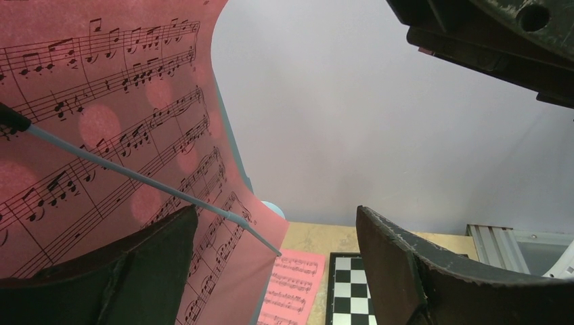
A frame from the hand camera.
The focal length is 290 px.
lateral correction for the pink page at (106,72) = left
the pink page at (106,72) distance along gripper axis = 3 cm
